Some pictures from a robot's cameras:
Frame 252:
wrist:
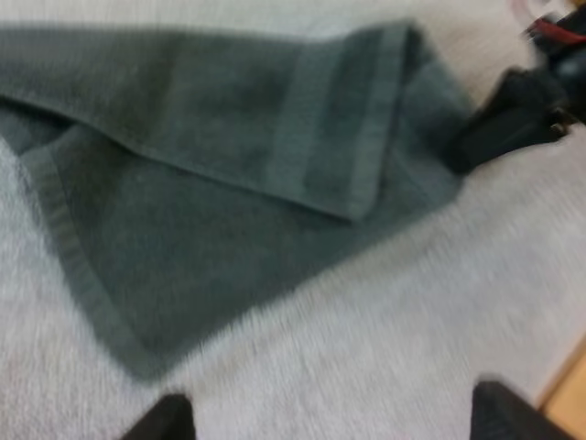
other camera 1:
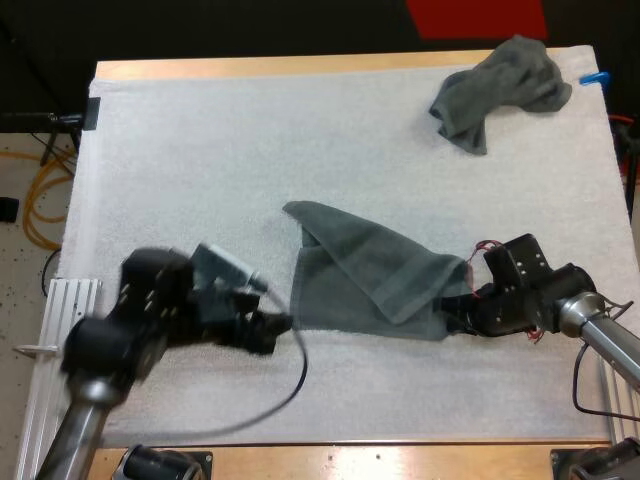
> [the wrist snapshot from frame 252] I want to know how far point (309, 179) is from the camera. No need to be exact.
12 inches
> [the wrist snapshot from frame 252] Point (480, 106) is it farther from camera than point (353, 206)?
yes
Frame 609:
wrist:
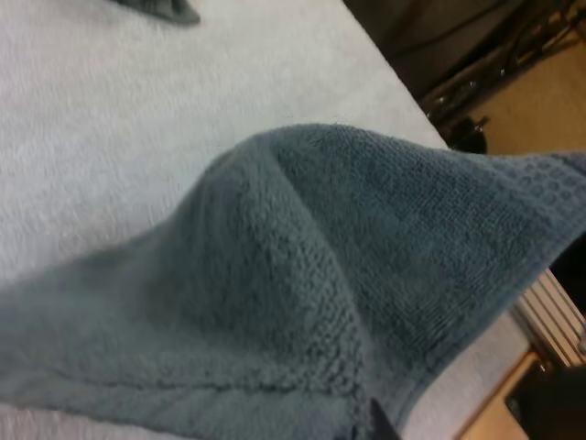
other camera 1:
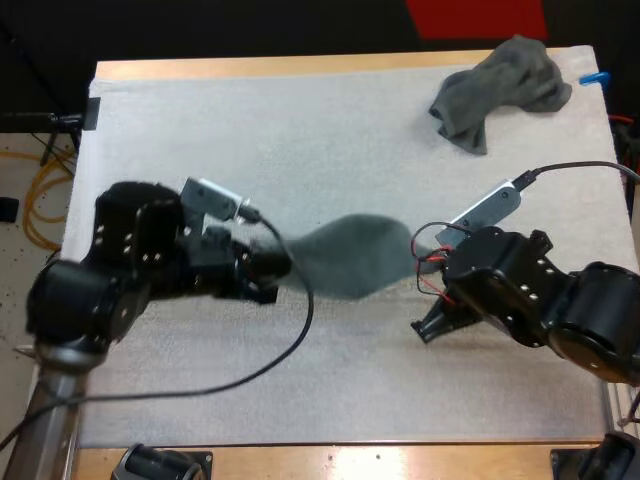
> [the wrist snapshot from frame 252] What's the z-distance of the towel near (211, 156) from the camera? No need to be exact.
12 inches
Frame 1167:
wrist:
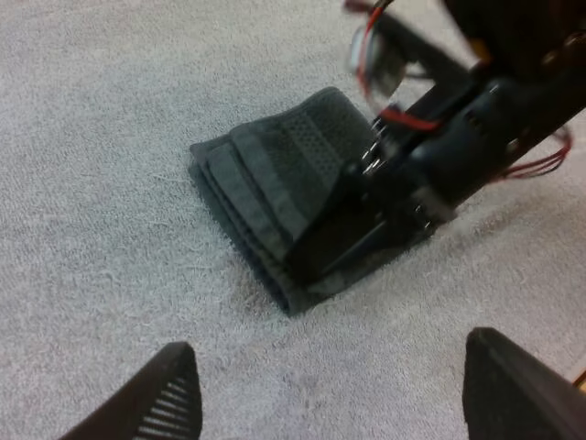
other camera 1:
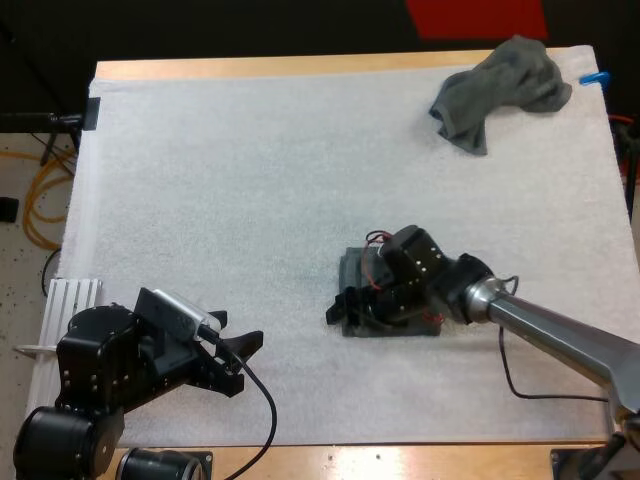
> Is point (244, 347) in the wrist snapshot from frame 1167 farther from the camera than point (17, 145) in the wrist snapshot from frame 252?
yes
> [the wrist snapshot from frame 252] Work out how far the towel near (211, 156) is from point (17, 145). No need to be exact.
4 inches
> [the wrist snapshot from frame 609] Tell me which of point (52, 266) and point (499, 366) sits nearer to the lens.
point (52, 266)
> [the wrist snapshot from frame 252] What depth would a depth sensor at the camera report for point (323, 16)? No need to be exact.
14 inches
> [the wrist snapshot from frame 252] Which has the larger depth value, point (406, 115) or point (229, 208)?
point (406, 115)
